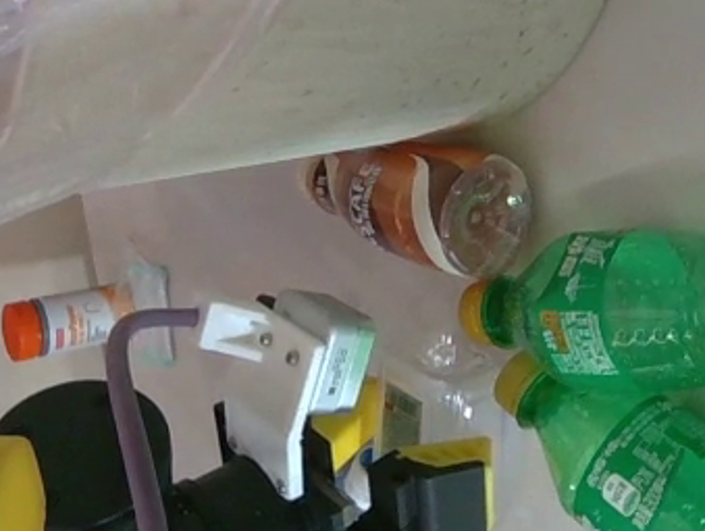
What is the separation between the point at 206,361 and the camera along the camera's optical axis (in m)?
0.68

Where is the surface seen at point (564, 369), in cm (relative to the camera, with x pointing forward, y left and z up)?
(31.6, -8.2, -3.9)

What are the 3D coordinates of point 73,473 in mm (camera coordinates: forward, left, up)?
(256, 84, -62)

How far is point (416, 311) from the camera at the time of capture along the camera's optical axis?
0.47 m

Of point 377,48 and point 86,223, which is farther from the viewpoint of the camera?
point 86,223

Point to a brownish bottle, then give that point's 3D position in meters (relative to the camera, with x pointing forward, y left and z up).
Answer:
[416,203], at (0.359, -0.029, 0.028)

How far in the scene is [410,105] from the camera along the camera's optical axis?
315 mm

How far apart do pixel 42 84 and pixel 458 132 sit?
0.24m

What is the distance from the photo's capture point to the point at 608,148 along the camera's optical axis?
0.35m

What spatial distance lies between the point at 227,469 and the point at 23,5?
0.716 ft

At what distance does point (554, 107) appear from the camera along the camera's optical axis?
368mm

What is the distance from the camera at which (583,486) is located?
1.031 ft

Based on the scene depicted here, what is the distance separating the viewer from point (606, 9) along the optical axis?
33.8 centimetres

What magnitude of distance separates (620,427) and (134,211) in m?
0.55

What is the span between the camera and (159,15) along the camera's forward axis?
0.676ft

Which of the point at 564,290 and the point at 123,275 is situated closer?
the point at 564,290

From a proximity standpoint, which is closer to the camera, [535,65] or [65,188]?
[65,188]

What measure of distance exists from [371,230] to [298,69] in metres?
0.15
